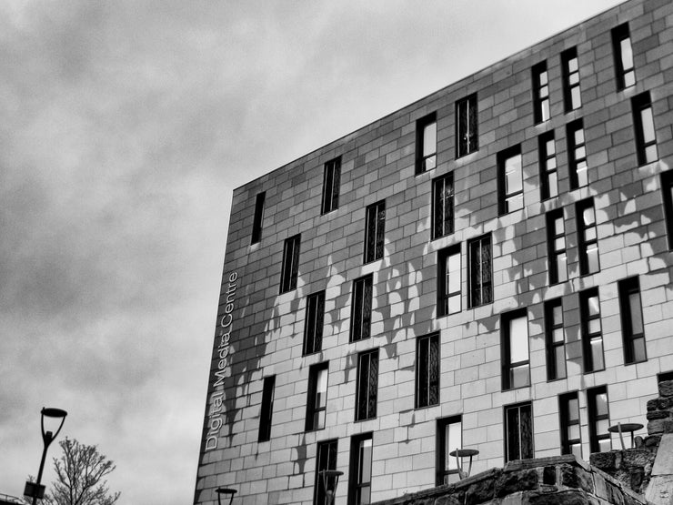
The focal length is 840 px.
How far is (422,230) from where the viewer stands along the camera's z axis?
1334 inches

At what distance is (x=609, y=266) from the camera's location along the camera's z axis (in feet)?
90.2

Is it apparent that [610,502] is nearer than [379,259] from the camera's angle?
Yes

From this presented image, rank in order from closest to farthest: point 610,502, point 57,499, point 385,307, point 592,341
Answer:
point 610,502 → point 592,341 → point 385,307 → point 57,499

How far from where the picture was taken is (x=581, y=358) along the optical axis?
26.8 m

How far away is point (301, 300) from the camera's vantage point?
37.1m

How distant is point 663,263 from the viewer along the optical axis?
2634 cm

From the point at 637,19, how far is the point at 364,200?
1326cm

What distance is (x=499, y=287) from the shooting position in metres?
30.1

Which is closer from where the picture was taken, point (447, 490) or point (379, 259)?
point (447, 490)

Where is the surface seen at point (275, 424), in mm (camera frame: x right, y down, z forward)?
(-2577, 7216, 35250)

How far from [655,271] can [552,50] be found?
35.3 feet

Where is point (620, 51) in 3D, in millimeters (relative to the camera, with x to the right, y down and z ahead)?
(10530, -7447, 31109)

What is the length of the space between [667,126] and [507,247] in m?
6.81

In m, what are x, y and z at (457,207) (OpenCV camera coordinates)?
(4.76, -1.80, 33.16)

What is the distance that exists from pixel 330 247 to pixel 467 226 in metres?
7.31

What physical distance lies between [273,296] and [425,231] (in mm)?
8629

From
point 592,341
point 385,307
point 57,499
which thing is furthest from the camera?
point 57,499

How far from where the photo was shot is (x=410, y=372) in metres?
31.5

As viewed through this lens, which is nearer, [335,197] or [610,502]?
[610,502]

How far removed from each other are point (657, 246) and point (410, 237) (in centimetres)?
1039

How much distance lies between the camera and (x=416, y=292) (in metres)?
32.8

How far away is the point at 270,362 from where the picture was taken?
121 ft
